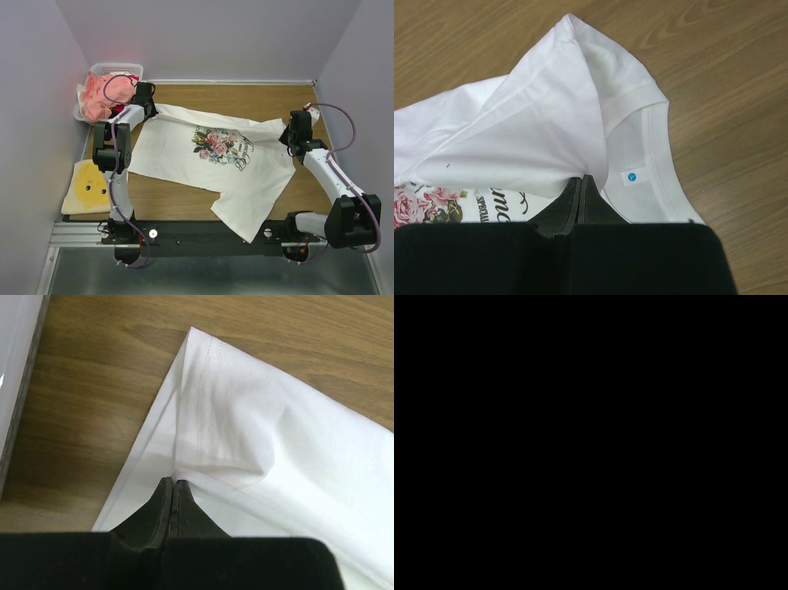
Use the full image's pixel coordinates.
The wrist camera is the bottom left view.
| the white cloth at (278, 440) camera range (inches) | 6.8 |
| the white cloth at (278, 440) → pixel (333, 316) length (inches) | 3.6 |
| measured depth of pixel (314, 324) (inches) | 7.3 |
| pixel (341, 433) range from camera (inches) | 7.1 |
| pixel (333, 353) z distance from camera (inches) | 7.4 |
